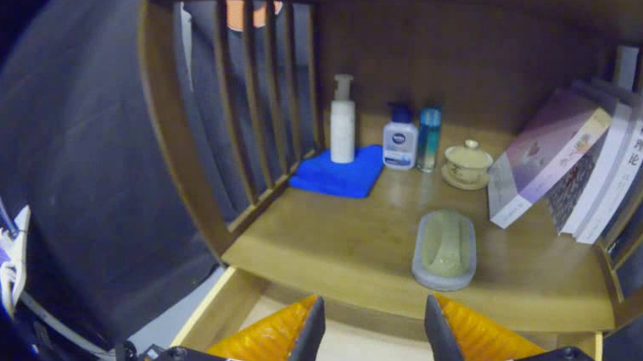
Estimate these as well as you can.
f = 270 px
> Of point <386, 235> and the slim teal cylinder at <428, 138>, which sits deeper in the scene?
The slim teal cylinder at <428, 138>
> Depth of point <215, 106> minus depth of the folded blue cloth at <338, 174>, in cm?
54 centimetres
> Give me the depth of the oval soap dish at <445, 249>. In cm, please.
26 centimetres
> What's the distance to point <391, 130> from the camera position, in cm?
45 centimetres
> If I'm looking through this camera, how far away is the saucer at <467, 186>, in cm?
40 centimetres
